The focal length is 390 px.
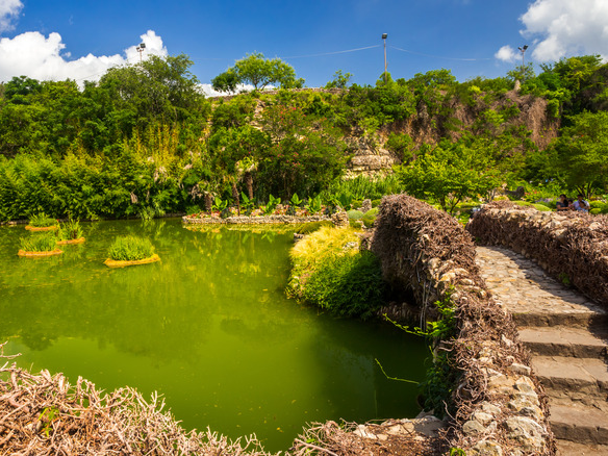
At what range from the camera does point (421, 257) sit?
5.10m

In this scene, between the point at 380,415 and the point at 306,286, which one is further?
the point at 306,286

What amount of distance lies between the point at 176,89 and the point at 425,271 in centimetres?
2919

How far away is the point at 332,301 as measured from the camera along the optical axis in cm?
799

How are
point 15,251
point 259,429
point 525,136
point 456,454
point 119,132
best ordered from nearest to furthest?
point 456,454 < point 259,429 < point 15,251 < point 119,132 < point 525,136

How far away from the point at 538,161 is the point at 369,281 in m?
21.5

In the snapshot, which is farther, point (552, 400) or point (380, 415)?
point (380, 415)

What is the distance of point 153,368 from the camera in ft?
18.9

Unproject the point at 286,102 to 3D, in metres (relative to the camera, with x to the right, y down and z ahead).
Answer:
(-1.40, -9.94, 31.02)

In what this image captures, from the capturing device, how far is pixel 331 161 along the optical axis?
25250 millimetres

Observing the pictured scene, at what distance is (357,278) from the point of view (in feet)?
26.6

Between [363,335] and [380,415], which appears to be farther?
[363,335]

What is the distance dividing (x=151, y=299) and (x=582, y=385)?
7.96 m

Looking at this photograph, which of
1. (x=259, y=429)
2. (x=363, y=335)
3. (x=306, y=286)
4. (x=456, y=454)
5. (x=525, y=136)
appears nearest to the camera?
(x=456, y=454)

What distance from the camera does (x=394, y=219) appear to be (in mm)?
6415

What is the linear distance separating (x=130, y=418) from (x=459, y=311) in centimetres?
287

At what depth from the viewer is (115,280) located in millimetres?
10156

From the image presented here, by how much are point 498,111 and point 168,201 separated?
2859 cm

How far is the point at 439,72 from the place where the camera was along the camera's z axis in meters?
34.8

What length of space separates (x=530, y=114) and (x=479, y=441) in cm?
3868

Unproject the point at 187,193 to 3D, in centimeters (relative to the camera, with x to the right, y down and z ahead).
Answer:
(-764, -229, 2545)

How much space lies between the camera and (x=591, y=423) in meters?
3.04

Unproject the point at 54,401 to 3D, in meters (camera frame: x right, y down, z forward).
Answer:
(-1.59, 1.10, 2.44)
